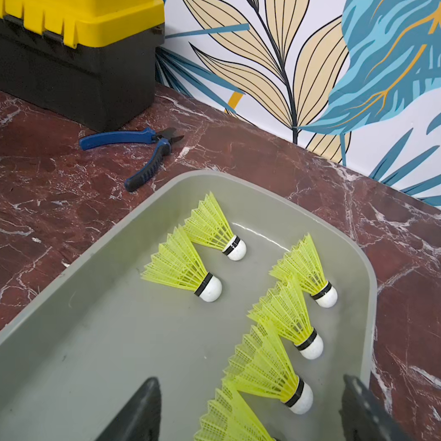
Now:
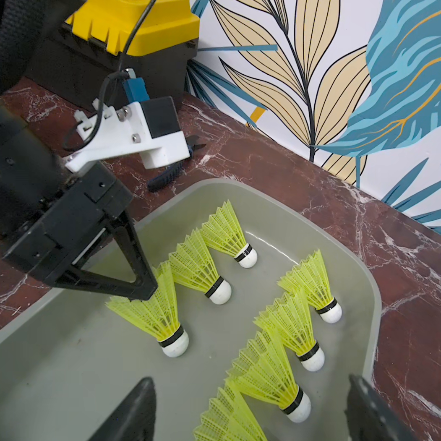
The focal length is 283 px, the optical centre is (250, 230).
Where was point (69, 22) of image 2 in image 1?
[18, 16]
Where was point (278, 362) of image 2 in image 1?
[276, 355]
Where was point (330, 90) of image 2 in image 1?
[308, 67]
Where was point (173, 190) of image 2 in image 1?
[153, 187]
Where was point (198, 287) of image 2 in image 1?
[186, 286]
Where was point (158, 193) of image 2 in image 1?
[137, 192]
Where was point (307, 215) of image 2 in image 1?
[294, 199]
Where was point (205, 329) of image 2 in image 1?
[198, 329]
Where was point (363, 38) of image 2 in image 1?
[337, 8]
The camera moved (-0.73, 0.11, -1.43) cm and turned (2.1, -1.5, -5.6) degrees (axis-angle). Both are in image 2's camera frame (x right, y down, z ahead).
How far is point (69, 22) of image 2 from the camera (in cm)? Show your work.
In image 1: (18, 16)
Lens distortion: small, but non-square pixels can throw off triangulation
Depth by eye ~ 36.9 cm
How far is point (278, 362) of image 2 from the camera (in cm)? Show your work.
In image 1: (276, 355)
Lens distortion: small, but non-square pixels can throw off triangulation
Depth by eye ~ 25.3 cm
